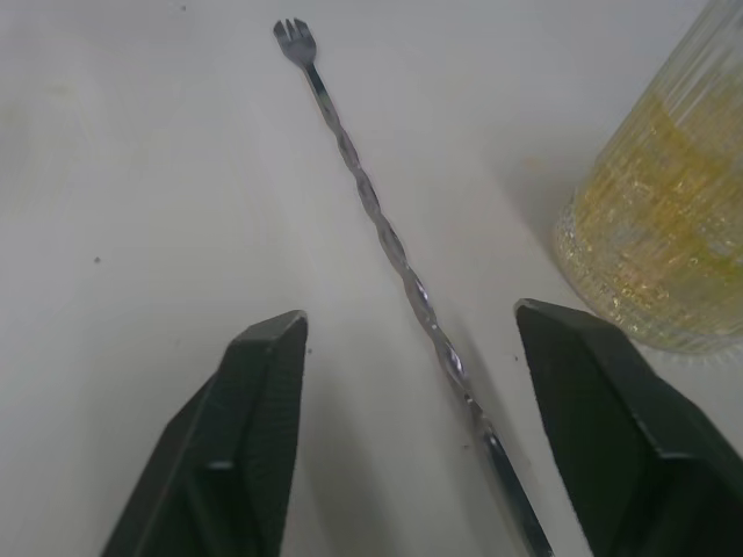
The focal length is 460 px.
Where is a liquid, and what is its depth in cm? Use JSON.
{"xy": [648, 238], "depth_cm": 11.6}
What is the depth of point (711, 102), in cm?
9.5
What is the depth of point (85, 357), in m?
0.105
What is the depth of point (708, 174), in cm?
9.9
